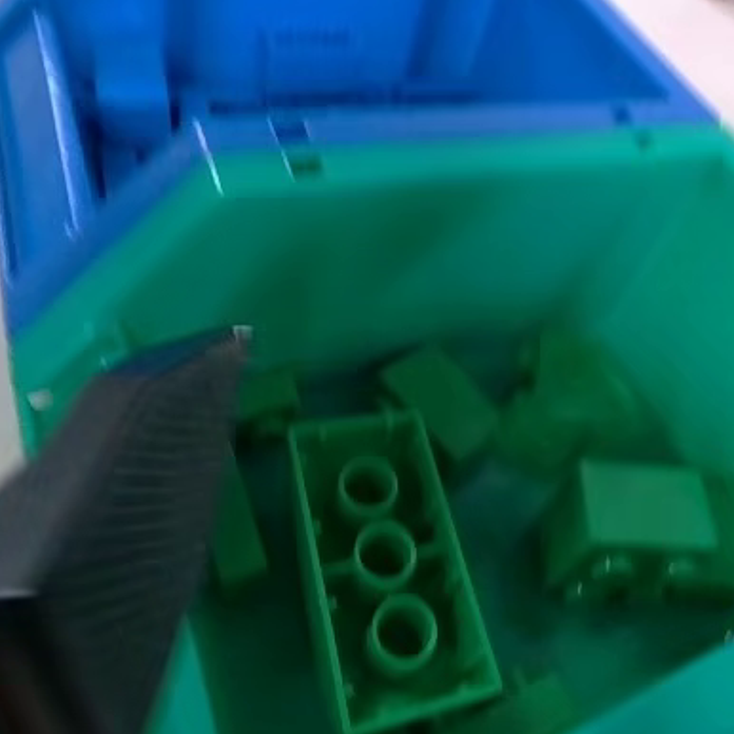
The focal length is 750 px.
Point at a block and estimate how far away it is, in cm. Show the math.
Location: (426, 383)
Opposite edges: (409, 355), (480, 454)
Span in pixels = √((480 − 409)² + (454 − 355)²) = 122 px
Real span ≈ 3.2 cm
Distance = focal length × real span ÷ span in pixels = 750 × 3.2 ÷ 122 = 19.7 cm
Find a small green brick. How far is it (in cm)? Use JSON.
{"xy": [240, 560], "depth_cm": 15.4}
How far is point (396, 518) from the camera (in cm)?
16.6
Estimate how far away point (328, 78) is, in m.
0.268
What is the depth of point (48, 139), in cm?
17.7
